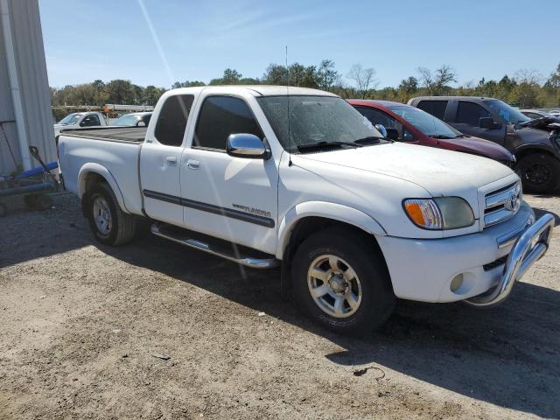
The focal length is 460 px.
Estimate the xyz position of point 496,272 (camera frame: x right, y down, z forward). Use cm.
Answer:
(155, 45, 332)

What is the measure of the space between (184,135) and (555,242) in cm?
497

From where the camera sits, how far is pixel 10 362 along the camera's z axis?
3449mm

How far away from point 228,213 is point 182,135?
1.10 meters

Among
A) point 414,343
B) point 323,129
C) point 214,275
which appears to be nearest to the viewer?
point 414,343

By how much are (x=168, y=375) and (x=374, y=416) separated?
4.67 feet

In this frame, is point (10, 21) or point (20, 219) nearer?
point (20, 219)

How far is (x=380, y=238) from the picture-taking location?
329 cm

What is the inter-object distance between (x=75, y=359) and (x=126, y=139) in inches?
113

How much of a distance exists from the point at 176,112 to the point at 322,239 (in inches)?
92.0

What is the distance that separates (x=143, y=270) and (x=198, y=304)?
1.22m

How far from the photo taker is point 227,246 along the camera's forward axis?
15.3 ft

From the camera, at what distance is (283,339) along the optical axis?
147 inches

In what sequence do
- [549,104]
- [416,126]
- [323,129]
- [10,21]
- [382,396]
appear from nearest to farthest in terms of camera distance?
[382,396] → [323,129] → [416,126] → [10,21] → [549,104]

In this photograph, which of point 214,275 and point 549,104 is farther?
point 549,104

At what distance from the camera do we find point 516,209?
12.7 feet

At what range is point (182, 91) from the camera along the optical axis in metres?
4.99

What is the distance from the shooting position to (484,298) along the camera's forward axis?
3.33 m

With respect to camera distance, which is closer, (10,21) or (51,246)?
(51,246)

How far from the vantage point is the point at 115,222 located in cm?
586

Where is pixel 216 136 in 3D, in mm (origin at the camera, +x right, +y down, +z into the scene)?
(-618, -711, 4512)

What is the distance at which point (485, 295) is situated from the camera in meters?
3.33

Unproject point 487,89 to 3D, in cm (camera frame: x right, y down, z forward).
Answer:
(2112, -1223, 4709)
